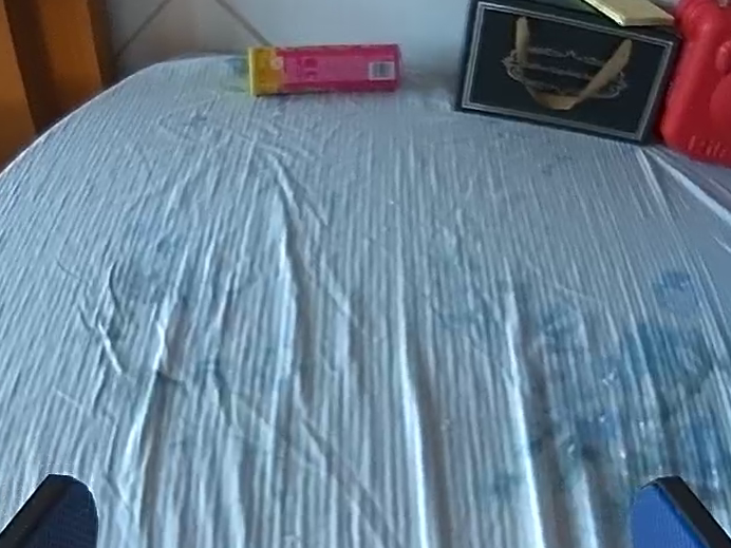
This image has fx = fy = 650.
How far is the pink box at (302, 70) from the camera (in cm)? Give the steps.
True size ≈ 20.8 cm
Edge pixels: (248, 72), (398, 67)
Apparent size = sqrt((398 - 248)^2 + (72 - 67)^2) = 150 px
Depth = focal length * true size / apparent size = 650 * 20.8 / 150 = 90.1 cm
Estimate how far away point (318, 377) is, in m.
0.58
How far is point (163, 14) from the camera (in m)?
0.96
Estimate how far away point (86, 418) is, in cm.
53.2
